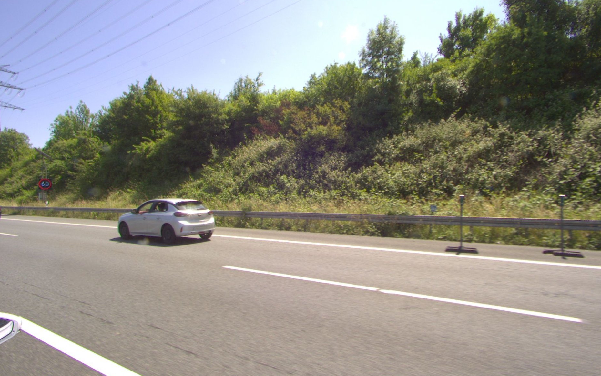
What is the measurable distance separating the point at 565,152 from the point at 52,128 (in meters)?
61.9

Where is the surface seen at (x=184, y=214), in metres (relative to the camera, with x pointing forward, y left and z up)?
(9.96, 3.64, -0.80)

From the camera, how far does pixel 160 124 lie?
34042 millimetres

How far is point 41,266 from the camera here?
6.97m

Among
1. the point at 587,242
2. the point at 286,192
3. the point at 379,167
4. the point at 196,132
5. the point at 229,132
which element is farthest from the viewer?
the point at 229,132

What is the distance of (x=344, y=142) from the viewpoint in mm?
21120

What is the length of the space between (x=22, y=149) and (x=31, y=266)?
71911 millimetres

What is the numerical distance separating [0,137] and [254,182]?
68.4 meters

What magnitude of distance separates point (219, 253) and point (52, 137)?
53509mm

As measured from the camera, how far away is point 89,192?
107 feet

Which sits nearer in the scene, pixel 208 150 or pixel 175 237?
pixel 175 237

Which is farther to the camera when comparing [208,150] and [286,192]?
[208,150]

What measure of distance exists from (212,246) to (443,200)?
34.5 ft

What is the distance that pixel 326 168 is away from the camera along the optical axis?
18710 millimetres

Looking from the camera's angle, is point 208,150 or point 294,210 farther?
point 208,150

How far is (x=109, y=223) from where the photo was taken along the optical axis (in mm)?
18995

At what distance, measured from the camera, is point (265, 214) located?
15727mm

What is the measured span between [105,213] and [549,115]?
2967 centimetres

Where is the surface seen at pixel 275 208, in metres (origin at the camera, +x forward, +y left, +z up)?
(15.61, 1.24, -0.98)

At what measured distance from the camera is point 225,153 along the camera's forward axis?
27532 mm

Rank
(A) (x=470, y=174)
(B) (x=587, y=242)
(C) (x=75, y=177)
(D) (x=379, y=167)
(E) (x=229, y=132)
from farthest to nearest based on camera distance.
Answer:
(C) (x=75, y=177) → (E) (x=229, y=132) → (D) (x=379, y=167) → (A) (x=470, y=174) → (B) (x=587, y=242)

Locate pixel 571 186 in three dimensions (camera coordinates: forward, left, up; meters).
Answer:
(12.56, -10.80, 0.05)

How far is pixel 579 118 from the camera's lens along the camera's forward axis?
14.7 m
